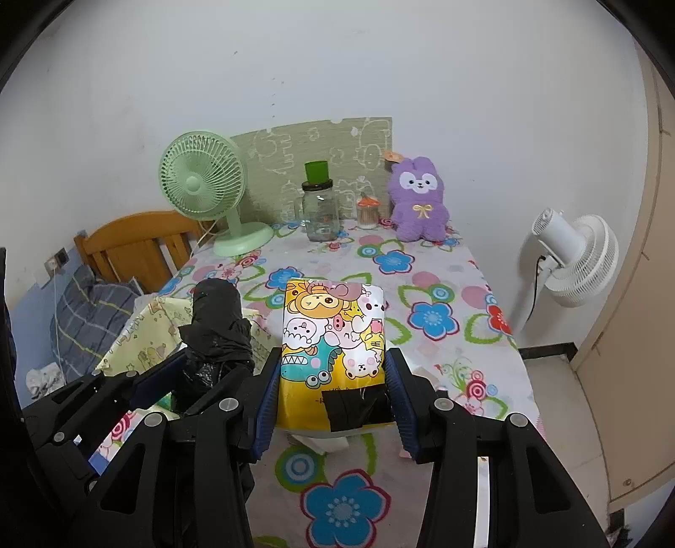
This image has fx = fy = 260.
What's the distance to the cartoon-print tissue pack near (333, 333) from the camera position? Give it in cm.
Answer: Around 11.5 centimetres
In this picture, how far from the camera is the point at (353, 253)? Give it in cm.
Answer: Around 55.5 centimetres
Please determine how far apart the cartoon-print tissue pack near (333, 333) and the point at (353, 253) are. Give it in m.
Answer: Around 0.452 metres
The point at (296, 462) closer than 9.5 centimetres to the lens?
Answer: No
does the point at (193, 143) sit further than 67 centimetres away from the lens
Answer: No
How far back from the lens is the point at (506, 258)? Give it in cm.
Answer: Around 71.8 centimetres
